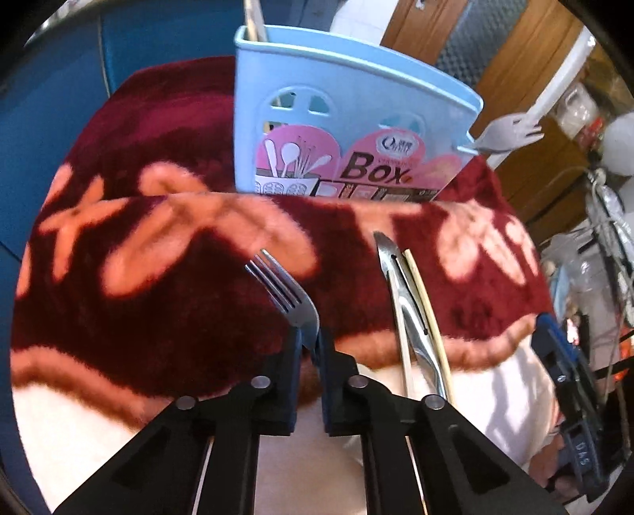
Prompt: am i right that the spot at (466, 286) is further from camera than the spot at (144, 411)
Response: Yes

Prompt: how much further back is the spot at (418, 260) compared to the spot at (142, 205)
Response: Roughly 3.3 cm

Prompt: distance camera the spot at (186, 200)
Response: Roughly 14.4 cm

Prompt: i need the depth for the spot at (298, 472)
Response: Roughly 9.7 cm

